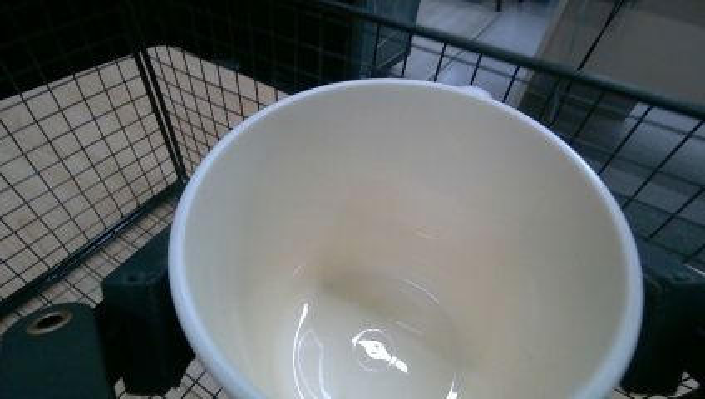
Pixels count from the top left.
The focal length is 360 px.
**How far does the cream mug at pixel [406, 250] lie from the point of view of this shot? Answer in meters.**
0.124 m.

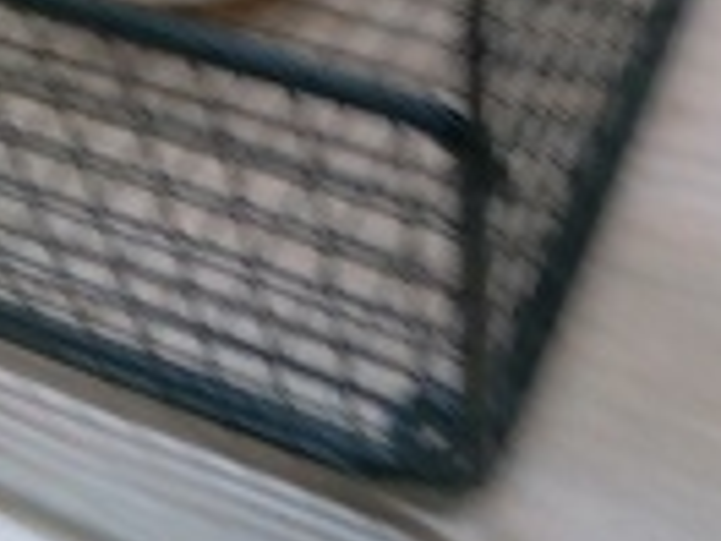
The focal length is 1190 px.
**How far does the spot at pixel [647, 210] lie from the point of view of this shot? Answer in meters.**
0.242 m.

